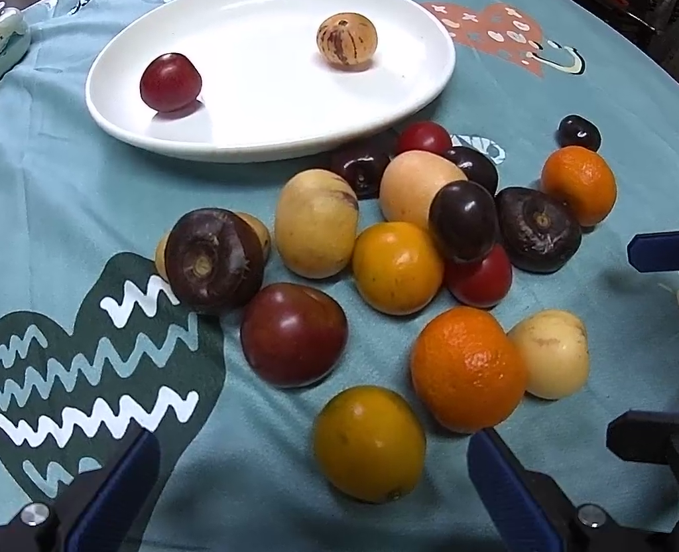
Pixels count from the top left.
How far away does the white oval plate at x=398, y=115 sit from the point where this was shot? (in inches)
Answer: It's 7.7 in away.
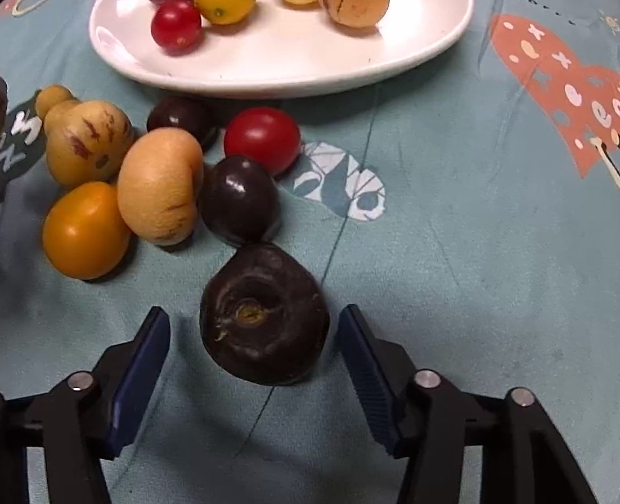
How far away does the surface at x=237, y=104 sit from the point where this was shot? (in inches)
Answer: It's 6.3 in away.
